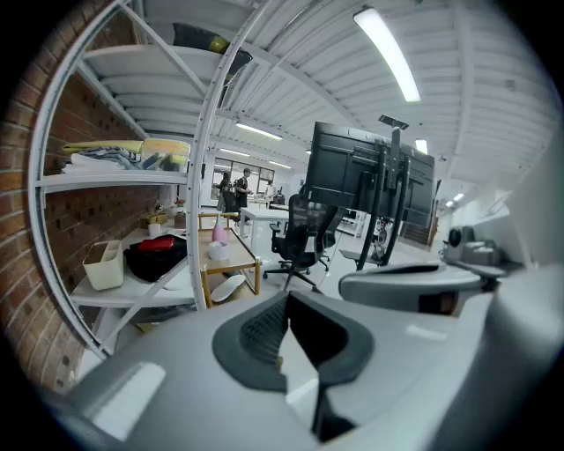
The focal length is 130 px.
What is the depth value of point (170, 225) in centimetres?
105
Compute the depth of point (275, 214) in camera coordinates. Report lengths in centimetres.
170
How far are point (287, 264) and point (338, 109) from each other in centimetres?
272
